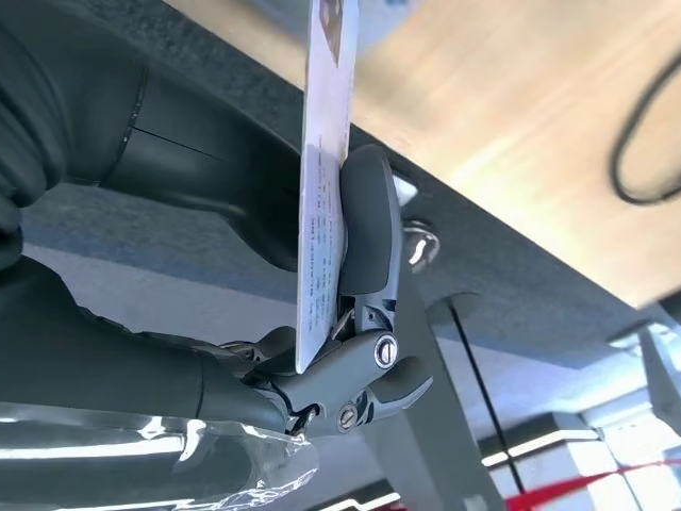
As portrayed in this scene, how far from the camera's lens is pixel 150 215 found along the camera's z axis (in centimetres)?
125.8

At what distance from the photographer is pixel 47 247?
127.0cm

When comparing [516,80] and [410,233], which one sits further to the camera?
[410,233]

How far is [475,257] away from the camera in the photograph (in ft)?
6.109

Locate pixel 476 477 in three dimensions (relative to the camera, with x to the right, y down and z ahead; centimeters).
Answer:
(28.4, 46.4, 94.8)

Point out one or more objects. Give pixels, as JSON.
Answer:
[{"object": "ID card", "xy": [322, 192]}]

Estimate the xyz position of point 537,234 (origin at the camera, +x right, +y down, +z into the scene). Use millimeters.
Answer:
(140, -15, 326)

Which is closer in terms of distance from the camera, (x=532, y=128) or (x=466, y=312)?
(x=532, y=128)

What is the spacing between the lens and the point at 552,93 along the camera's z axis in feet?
0.723

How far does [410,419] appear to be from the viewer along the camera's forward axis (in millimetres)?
922

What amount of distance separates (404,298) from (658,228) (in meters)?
0.850

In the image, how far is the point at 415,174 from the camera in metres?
1.383

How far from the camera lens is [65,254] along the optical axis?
1.305 metres

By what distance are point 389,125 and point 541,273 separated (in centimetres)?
211.2

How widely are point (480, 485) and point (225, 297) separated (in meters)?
1.072

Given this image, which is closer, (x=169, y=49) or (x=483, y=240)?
(x=169, y=49)

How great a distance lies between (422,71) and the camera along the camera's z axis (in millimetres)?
194
